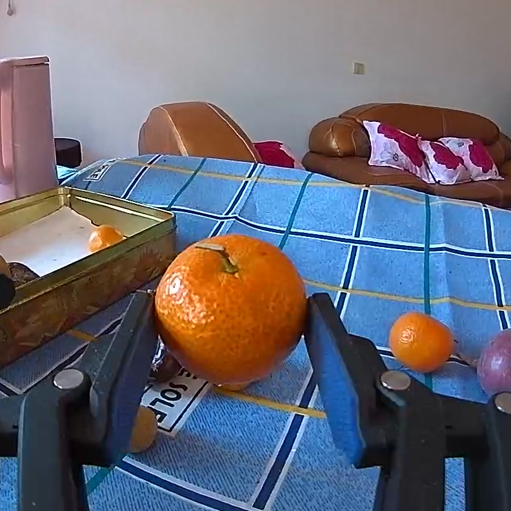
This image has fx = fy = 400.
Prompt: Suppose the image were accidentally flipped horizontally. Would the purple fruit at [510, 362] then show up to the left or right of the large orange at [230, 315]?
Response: left

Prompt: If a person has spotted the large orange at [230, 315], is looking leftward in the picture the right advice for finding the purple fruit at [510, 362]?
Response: no

